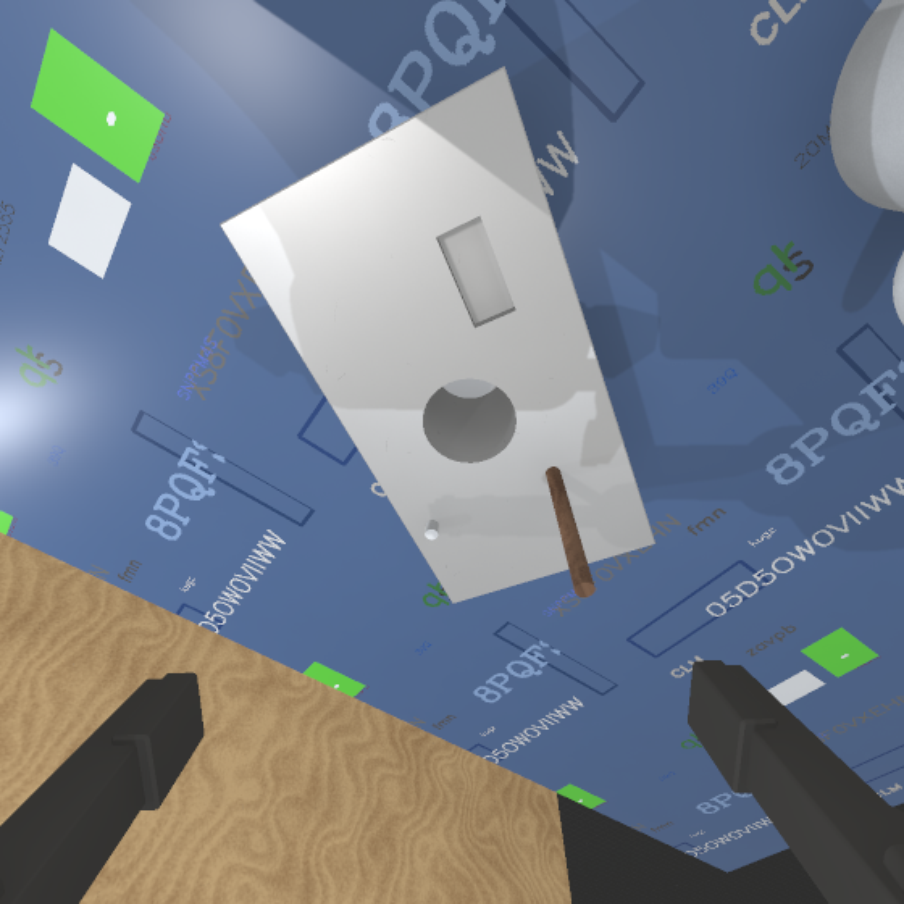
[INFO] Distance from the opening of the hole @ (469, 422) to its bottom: 63 millimeters
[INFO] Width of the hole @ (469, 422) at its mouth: 35 millimeters
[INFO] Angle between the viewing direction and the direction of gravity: 30 degrees
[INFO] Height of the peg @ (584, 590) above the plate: 62 millimeters
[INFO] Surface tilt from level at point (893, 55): 88 degrees
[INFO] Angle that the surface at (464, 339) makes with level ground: 0 degrees
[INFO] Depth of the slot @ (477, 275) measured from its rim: 5 millimeters
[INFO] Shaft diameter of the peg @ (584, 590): 6 millimeters
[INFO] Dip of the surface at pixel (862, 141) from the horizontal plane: 88 degrees
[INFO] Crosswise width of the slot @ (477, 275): 15 millimeters
